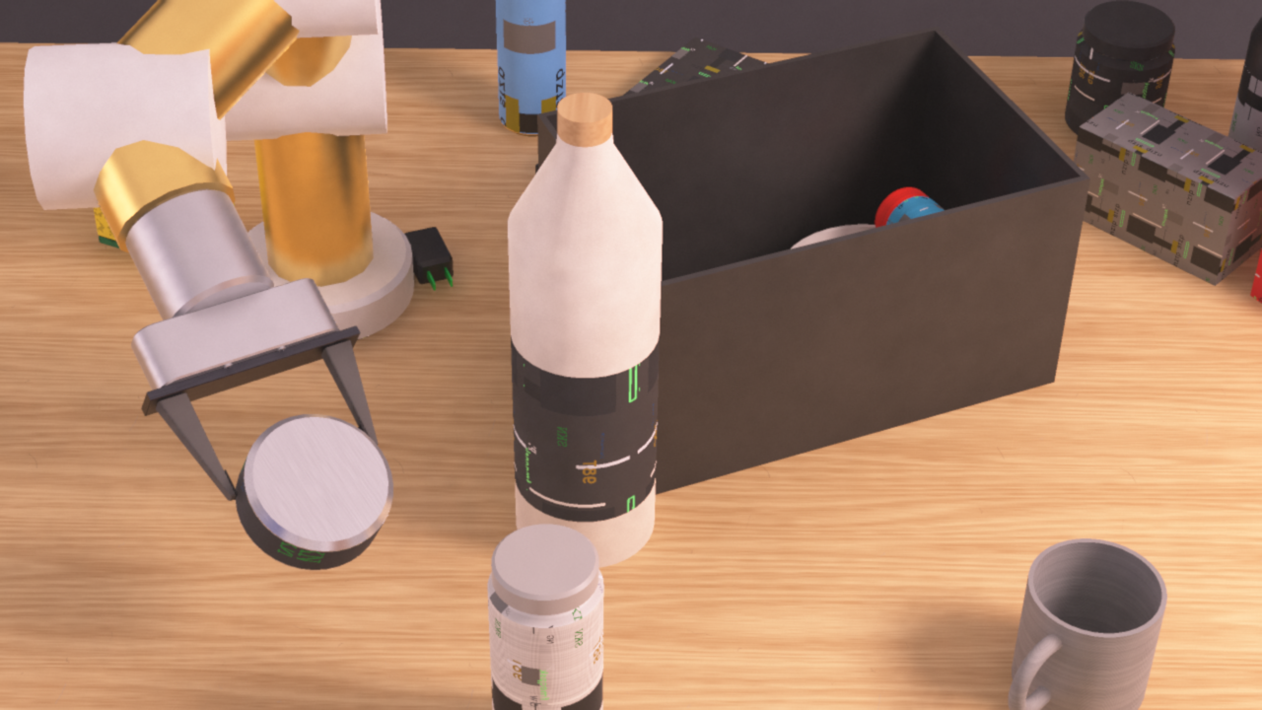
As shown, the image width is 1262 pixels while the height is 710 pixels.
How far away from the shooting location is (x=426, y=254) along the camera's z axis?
1583 mm

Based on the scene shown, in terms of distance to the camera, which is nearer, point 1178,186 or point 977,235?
point 977,235

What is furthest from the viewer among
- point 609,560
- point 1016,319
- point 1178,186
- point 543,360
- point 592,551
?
point 1178,186

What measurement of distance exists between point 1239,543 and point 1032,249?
0.745 ft

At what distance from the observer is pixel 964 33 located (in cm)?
203.1

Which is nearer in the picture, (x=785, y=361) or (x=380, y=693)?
(x=380, y=693)

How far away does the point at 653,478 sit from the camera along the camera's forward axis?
136.4 centimetres

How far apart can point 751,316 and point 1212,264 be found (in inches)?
16.43

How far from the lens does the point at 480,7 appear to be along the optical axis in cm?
201.6

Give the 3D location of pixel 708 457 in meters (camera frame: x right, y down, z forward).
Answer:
(0.050, 0.066, 1.420)

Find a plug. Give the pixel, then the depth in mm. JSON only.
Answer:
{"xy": [430, 256], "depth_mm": 1581}

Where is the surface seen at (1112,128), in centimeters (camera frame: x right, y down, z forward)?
(35.2, -16.6, 161.5)

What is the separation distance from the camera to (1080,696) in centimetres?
125.8

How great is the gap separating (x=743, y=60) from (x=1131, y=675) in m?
0.71

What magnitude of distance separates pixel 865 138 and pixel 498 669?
556 mm

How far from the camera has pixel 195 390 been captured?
49.14 inches

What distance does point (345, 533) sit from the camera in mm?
1222

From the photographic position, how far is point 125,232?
4.218 feet

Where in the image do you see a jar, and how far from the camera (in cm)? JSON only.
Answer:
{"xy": [546, 621], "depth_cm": 115.5}
